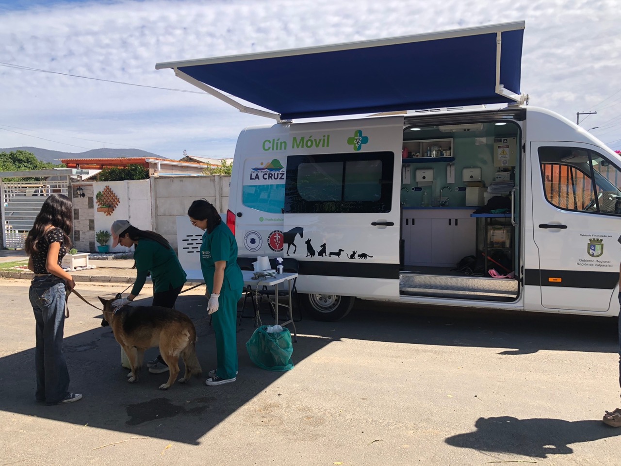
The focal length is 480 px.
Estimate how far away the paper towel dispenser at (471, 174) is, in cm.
821.9
